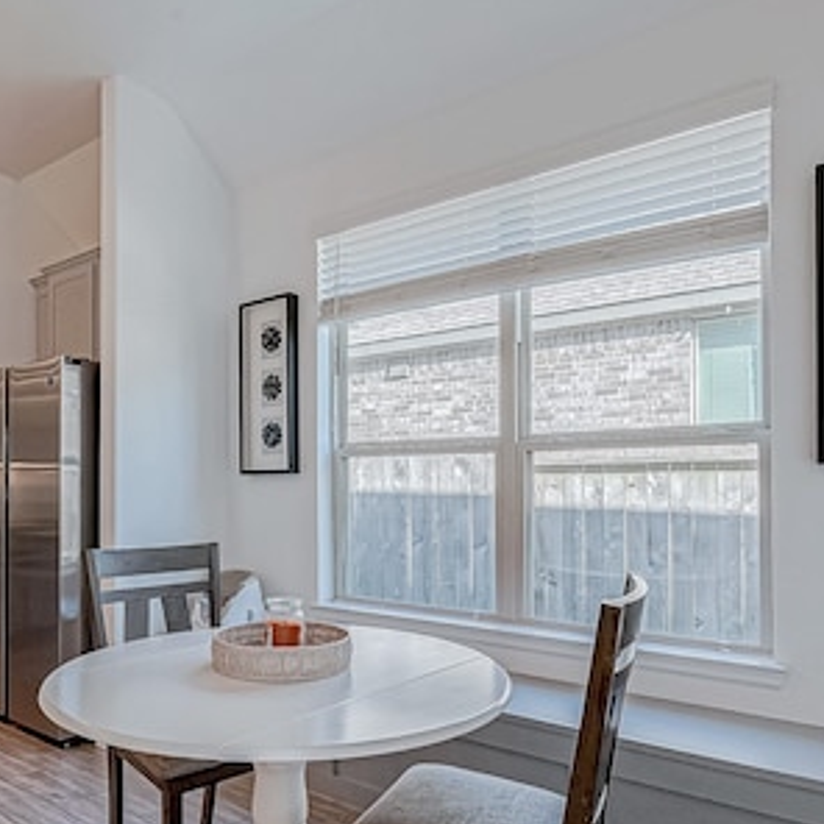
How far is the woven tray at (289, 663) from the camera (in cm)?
173.9
